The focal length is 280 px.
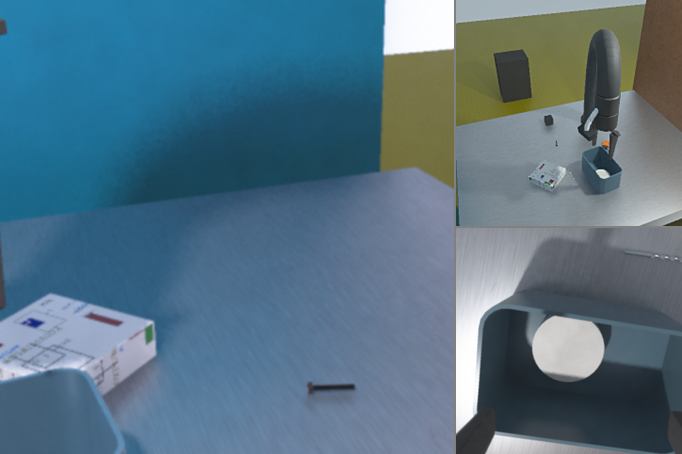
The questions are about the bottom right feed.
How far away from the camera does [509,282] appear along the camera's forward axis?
23.9 centimetres

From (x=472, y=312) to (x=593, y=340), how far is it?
0.108 metres

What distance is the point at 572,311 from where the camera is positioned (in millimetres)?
176

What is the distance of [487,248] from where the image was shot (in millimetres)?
231

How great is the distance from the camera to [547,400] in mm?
240

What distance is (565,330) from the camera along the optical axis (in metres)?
0.224

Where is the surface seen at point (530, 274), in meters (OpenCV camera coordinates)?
(-0.032, -0.056, 0.236)

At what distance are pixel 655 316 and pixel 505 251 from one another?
131mm

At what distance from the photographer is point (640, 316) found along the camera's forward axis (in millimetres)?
199

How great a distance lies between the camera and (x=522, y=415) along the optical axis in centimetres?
21.3

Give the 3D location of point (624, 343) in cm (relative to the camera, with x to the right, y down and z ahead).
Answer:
(4.9, 0.2, 24.8)

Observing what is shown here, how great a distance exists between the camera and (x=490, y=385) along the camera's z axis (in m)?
0.213

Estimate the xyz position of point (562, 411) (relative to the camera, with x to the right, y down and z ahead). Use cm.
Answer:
(-0.5, 5.7, 22.7)

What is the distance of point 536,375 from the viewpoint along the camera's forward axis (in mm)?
259
